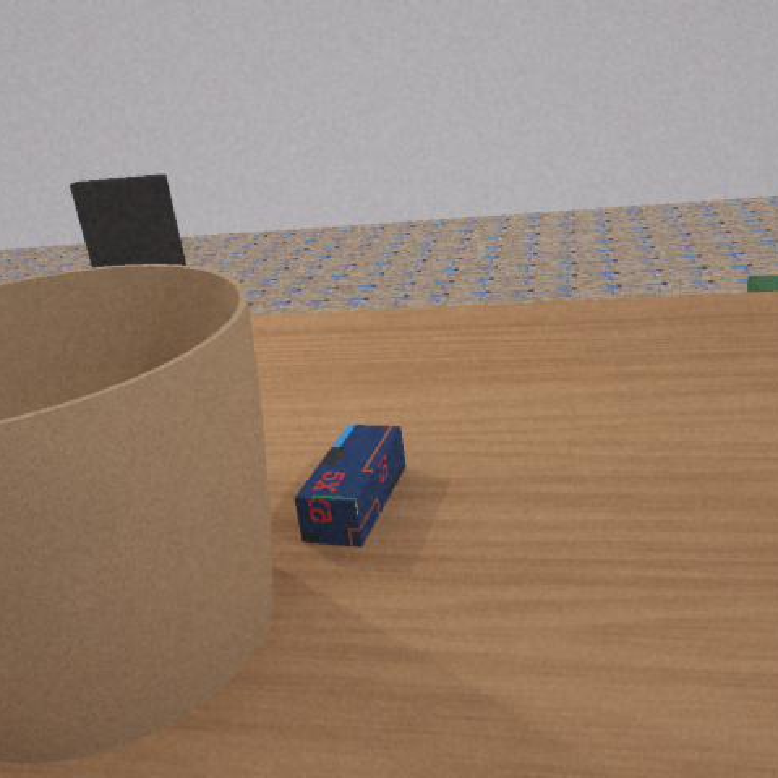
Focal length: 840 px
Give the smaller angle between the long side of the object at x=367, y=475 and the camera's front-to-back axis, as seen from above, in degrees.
20

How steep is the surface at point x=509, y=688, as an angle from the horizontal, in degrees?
0

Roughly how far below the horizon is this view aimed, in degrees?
24

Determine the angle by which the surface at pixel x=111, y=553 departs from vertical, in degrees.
5

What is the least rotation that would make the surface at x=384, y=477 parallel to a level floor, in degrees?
90

